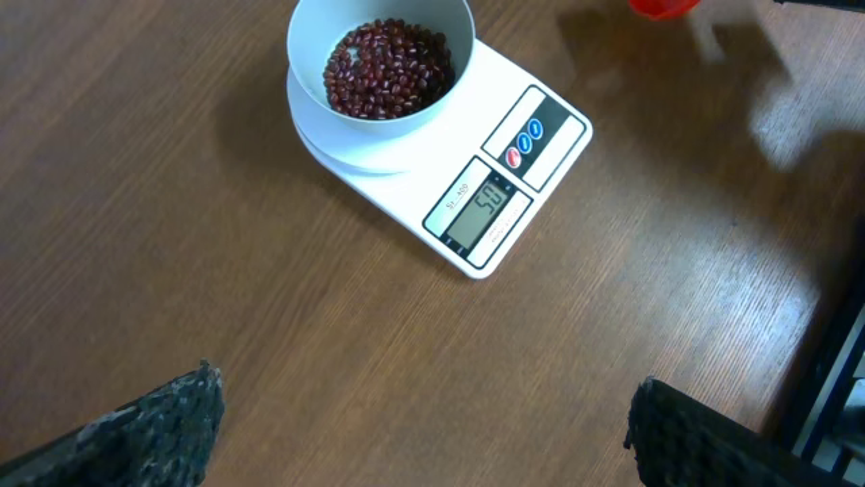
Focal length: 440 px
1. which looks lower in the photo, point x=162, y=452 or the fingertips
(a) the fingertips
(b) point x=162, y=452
b
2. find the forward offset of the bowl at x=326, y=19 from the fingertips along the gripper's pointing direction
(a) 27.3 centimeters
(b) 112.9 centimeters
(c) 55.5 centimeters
a
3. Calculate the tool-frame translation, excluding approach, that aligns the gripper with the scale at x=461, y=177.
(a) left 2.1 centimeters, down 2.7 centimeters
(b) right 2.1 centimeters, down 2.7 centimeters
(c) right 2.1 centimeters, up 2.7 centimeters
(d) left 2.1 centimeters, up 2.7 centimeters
b
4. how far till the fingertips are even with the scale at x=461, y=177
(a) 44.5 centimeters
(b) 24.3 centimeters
b
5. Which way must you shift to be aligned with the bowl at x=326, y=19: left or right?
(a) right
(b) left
b
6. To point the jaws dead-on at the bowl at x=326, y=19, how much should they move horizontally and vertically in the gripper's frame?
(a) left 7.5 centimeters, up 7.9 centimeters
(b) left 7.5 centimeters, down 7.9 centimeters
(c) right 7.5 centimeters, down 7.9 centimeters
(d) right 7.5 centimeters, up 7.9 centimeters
a
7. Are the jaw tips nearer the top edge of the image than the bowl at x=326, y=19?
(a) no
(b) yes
a
